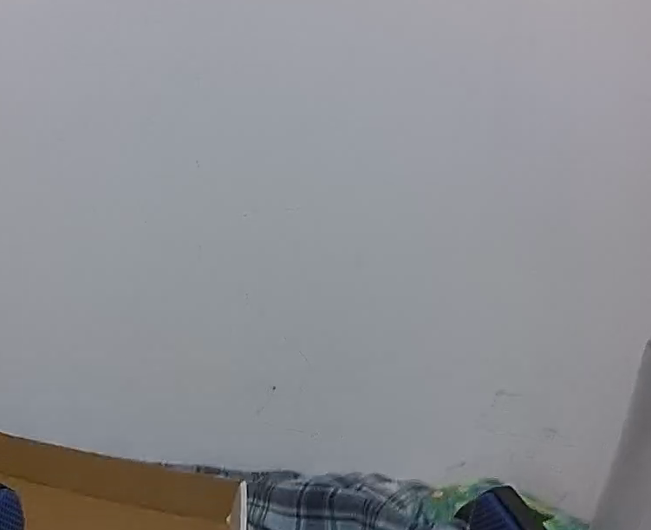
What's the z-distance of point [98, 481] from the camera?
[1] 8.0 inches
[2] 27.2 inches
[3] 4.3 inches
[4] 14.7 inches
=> [4] 14.7 inches
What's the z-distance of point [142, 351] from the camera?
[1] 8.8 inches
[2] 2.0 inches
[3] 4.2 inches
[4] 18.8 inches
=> [4] 18.8 inches
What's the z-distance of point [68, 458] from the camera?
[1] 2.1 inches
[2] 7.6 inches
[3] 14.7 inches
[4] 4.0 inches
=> [3] 14.7 inches
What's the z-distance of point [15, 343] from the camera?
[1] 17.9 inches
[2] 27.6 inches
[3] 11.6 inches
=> [1] 17.9 inches
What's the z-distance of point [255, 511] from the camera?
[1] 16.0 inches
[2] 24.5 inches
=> [1] 16.0 inches
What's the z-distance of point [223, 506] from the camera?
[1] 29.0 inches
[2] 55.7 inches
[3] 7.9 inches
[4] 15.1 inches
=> [4] 15.1 inches
